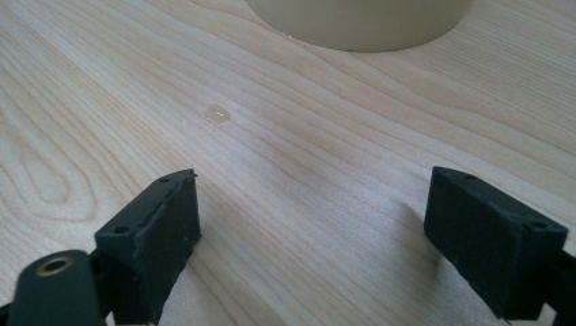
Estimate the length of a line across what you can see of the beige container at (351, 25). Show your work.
Physical size: about 9.3 cm
Opposite edges: (271, 25), (454, 25)
Size in pixels = 454 - 271 = 183 px
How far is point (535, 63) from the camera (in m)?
0.14
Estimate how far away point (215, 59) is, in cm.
14.1
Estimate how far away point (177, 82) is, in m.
0.13
